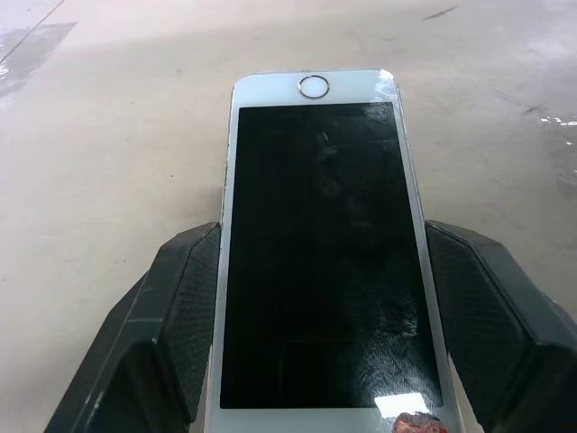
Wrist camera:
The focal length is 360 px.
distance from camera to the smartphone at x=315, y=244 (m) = 0.096
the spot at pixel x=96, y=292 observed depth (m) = 0.111
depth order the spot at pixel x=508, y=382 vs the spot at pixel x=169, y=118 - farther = spot at pixel x=169, y=118
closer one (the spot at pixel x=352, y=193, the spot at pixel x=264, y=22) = spot at pixel x=352, y=193
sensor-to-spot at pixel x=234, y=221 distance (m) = 0.100
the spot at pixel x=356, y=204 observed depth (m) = 0.101
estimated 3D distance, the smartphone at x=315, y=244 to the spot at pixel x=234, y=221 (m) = 0.023
